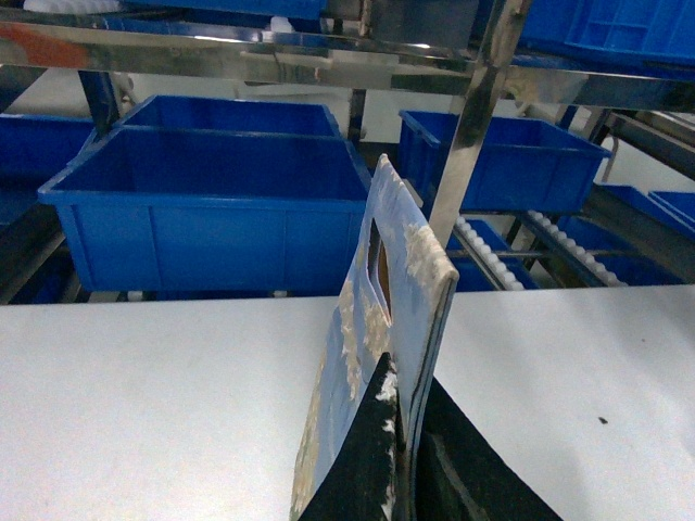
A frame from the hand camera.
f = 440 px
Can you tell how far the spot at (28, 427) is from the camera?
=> Depth: 0.465 m.
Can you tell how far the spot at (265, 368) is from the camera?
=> Depth: 0.556 m.
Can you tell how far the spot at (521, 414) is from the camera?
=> Depth: 0.557 m.
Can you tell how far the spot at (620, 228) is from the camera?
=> Depth: 1.118 m.
